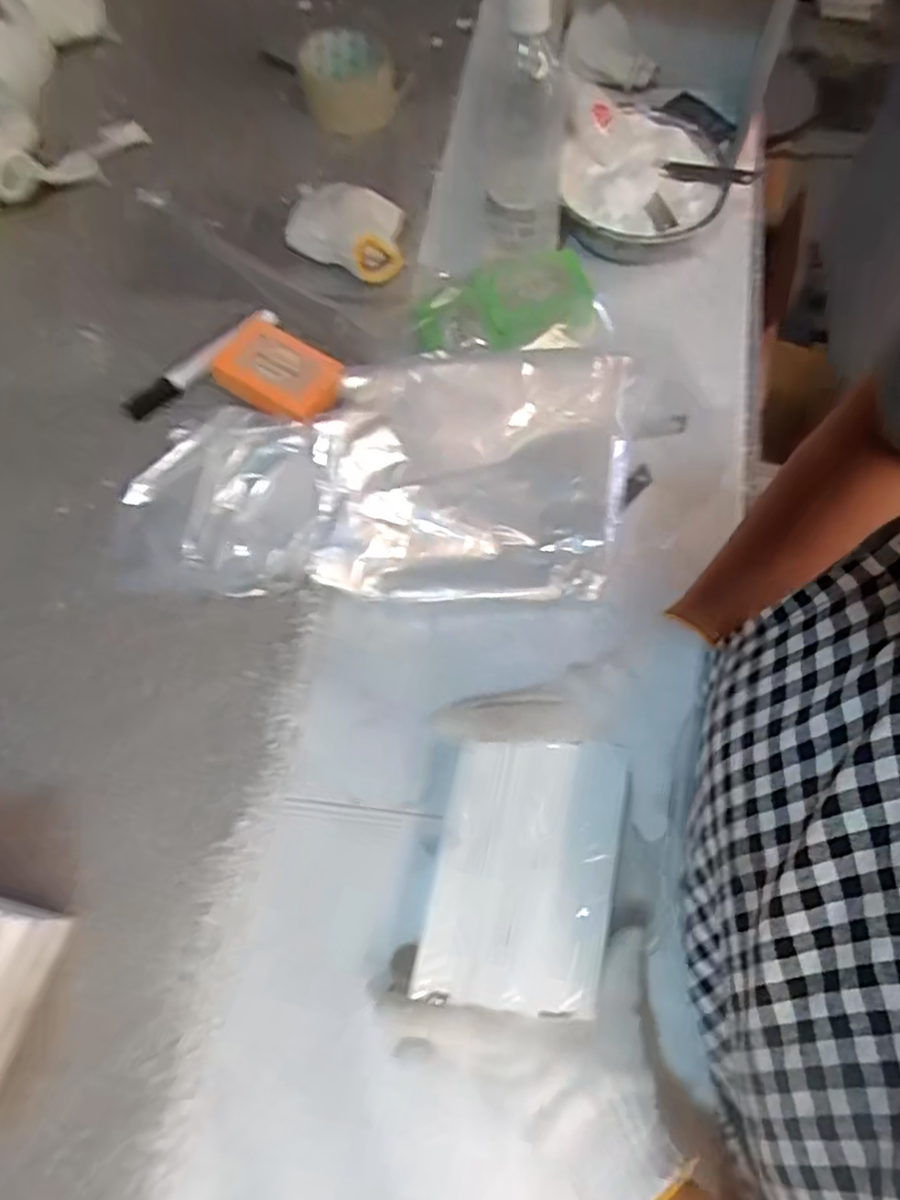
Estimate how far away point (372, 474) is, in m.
0.50
